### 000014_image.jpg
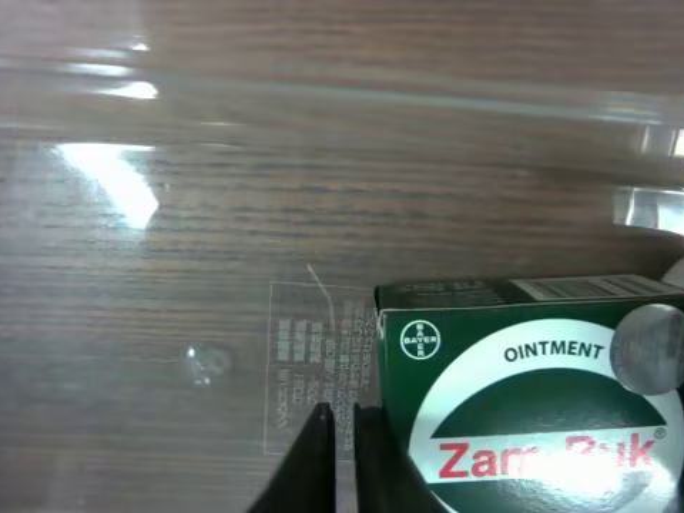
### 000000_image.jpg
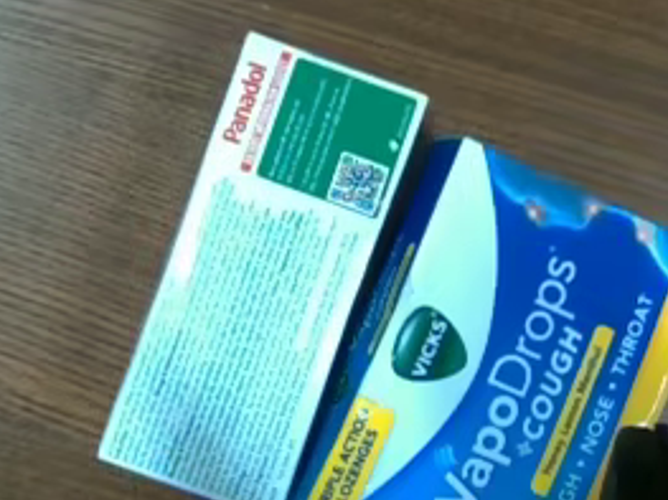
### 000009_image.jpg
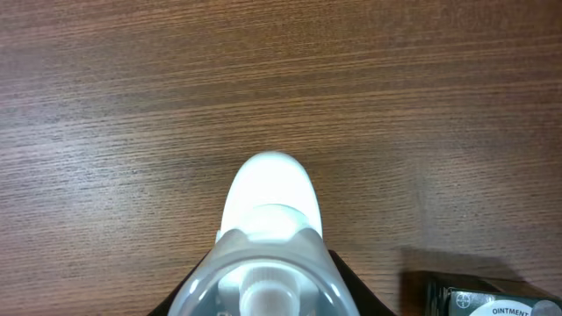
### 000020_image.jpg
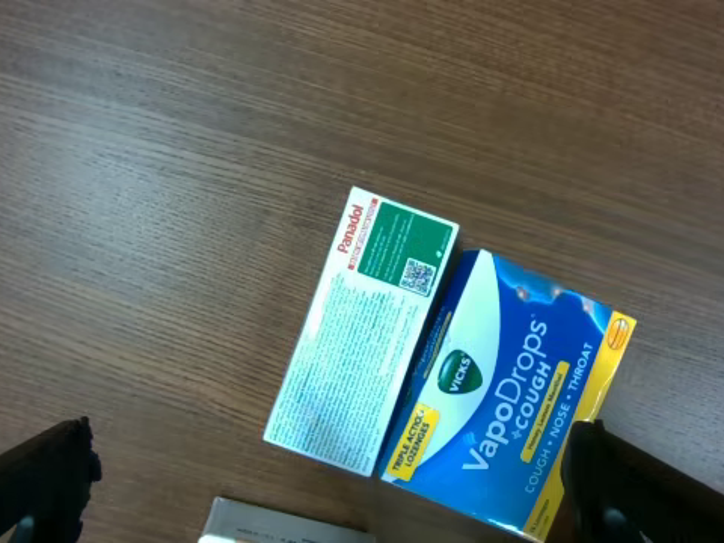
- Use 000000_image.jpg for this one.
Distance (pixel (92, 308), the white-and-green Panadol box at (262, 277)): 5.4 cm
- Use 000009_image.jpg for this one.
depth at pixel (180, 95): 18.5 cm
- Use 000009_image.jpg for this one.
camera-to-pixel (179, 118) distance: 18.4 cm
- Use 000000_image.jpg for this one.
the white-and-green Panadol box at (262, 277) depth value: 21.7 cm
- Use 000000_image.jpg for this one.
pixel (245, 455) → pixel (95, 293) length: 6.2 cm
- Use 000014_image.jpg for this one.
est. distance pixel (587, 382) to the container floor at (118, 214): 11.4 cm
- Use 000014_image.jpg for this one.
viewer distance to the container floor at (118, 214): 11.9 cm
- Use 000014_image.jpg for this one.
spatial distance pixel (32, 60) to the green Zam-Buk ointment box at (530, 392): 13.5 cm
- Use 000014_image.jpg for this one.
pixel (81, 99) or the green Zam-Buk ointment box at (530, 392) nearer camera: the green Zam-Buk ointment box at (530, 392)
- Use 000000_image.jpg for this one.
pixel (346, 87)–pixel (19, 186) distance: 9.7 cm
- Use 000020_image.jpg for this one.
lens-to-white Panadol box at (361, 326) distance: 21.6 cm
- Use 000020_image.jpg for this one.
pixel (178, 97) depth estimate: 23.5 cm
